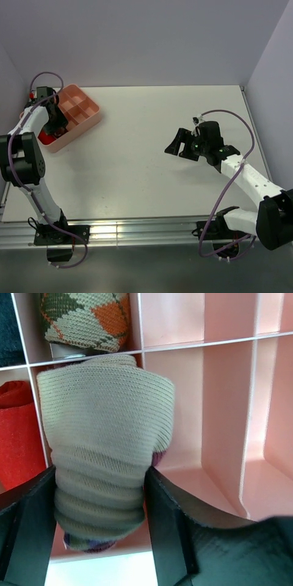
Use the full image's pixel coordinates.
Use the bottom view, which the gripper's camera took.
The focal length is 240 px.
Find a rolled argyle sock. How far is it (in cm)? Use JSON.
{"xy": [86, 317], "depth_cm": 11.4}
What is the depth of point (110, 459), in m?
0.118
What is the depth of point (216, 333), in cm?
16.1
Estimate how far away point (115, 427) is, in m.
0.116
